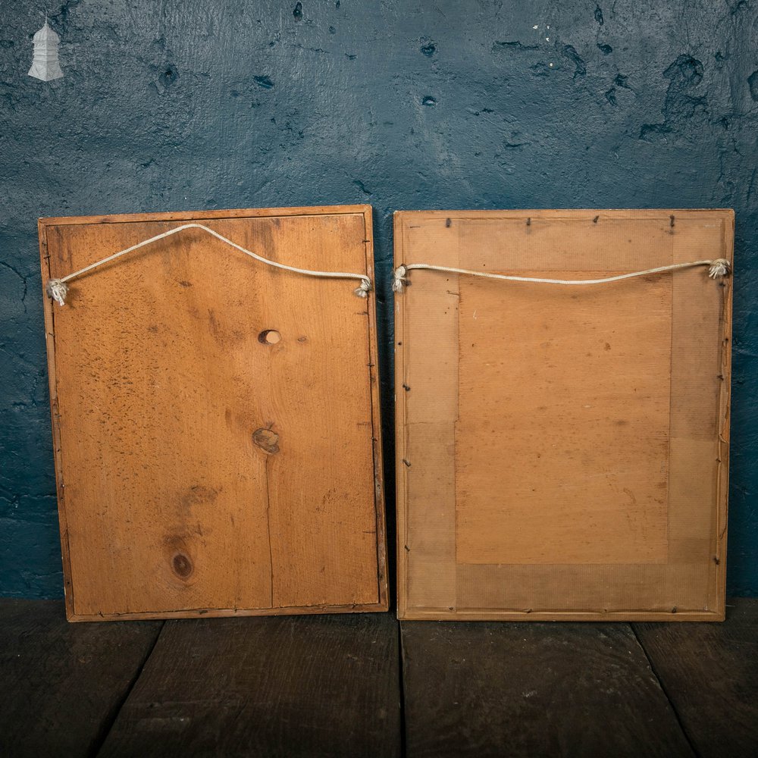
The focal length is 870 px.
What's the z-distance of the white hanging rope at [712, 274] from the camera?
approximately 91.2 centimetres
depth from camera for the point at [449, 646]
approximately 92.0 centimetres
What's the camera depth reading for the point at [155, 288]?
approximately 93.3 centimetres
Tell me the distance between the camera and the point at [399, 35].
approximately 94.4 centimetres
What's the length of the vector from the white hanging rope at [712, 274] to the point at [26, 26]?
approximately 78.0 centimetres
From the camera, how far is the point at [26, 26]?
approximately 94.7 centimetres
